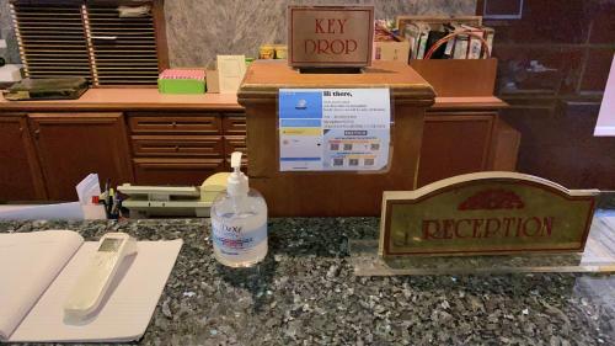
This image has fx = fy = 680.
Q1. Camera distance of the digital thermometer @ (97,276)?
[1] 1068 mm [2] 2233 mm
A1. [1]

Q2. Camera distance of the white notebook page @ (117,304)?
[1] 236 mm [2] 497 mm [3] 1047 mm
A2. [3]

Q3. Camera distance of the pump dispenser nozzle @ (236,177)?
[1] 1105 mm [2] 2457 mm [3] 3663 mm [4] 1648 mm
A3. [1]

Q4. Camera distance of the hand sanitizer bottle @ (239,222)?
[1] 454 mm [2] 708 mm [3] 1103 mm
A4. [3]

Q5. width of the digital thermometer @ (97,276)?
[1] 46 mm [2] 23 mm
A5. [1]

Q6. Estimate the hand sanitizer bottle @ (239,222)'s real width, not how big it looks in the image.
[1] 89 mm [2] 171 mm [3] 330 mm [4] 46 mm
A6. [1]

